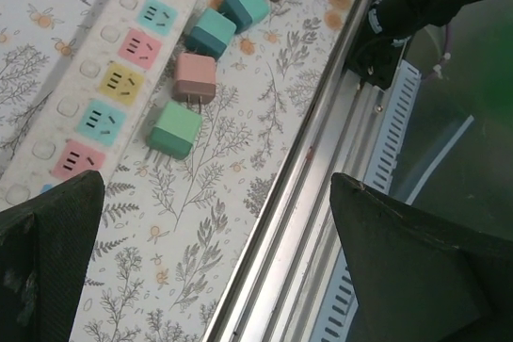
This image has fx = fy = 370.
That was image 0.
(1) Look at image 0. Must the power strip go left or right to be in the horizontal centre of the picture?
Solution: right
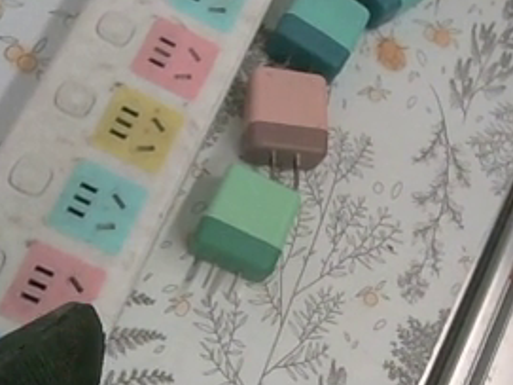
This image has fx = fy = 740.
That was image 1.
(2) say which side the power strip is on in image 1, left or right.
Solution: left
